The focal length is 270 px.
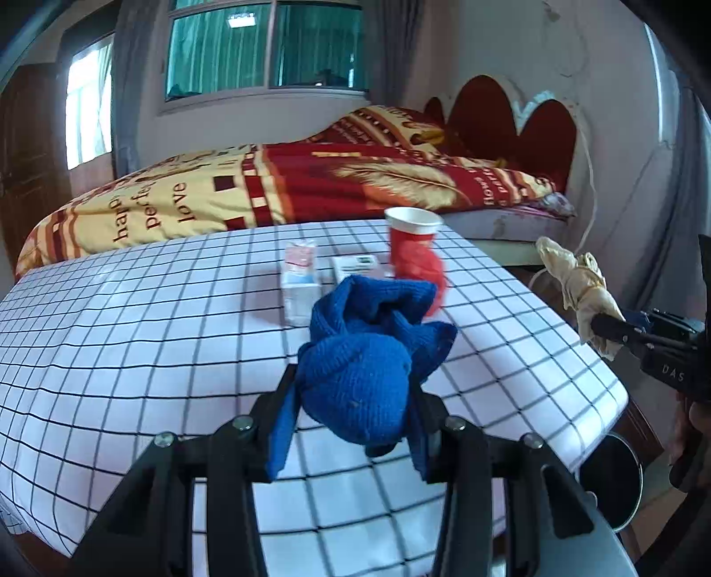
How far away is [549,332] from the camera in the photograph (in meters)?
0.272

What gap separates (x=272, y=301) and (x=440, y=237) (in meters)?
0.349

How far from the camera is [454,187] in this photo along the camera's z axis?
1.997 feet

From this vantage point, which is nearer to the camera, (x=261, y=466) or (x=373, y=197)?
(x=261, y=466)

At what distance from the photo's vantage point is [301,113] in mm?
1564

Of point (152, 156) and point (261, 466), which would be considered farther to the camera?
point (152, 156)

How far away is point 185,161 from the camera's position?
1.104 meters

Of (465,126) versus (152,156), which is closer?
(465,126)

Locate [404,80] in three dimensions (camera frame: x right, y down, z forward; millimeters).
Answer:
(431, -1677, 1508)

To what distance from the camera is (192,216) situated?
47.9 cm

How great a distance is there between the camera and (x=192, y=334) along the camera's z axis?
257 millimetres

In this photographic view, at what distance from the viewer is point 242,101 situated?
140.7 cm

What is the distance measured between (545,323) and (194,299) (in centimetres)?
45.5

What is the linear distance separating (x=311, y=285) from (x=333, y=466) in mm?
159

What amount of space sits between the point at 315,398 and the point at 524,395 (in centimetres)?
21.5

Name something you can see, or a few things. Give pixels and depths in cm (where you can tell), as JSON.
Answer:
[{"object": "dark round container", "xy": [611, 477]}, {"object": "checked tabletop", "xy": [133, 337], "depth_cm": 24.0}, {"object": "bundled blue knit cloth", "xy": [365, 360], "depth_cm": 9.2}]

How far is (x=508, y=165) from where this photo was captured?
93.8 cm

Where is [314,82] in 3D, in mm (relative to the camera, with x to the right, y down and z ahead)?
(-242, -1656, 1541)
